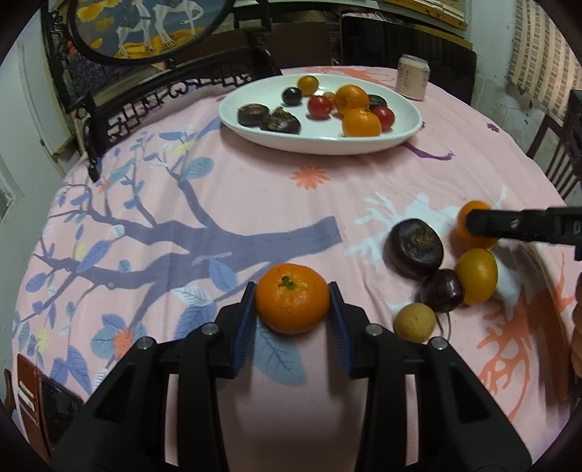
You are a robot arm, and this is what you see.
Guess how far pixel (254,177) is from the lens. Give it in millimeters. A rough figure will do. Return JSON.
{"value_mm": 196}

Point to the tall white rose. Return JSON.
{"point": null}

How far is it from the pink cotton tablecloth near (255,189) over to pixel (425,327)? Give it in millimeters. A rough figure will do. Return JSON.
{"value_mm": 162}

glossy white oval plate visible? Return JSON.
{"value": true}

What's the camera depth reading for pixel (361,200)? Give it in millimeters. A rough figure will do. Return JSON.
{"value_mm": 174}

